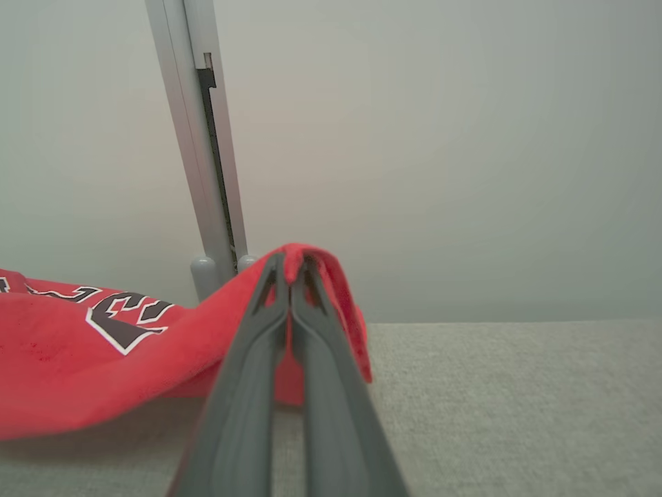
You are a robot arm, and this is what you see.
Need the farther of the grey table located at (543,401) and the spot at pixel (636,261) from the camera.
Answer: It's the spot at pixel (636,261).
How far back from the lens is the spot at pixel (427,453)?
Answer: 161 mm, roughly.
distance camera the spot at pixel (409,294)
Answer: 514 mm.
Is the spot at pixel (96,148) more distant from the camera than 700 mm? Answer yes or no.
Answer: No.
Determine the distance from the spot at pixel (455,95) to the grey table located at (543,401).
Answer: roughly 302 mm
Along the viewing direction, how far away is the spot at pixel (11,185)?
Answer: Around 402 mm.
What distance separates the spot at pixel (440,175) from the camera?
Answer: 416 mm, roughly.
